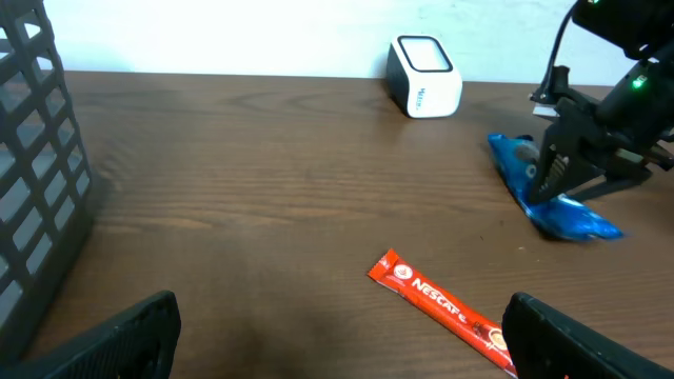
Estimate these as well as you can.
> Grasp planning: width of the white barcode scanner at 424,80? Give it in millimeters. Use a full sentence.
The white barcode scanner at 424,80 has a width of 114 mm.
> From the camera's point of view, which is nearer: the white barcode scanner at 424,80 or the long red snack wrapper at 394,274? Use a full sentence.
Comparing the white barcode scanner at 424,80 and the long red snack wrapper at 394,274, the smaller distance from the camera belongs to the long red snack wrapper.
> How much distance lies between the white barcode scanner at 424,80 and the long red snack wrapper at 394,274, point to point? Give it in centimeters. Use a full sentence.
The distance of the white barcode scanner at 424,80 from the long red snack wrapper at 394,274 is about 30.9 cm.
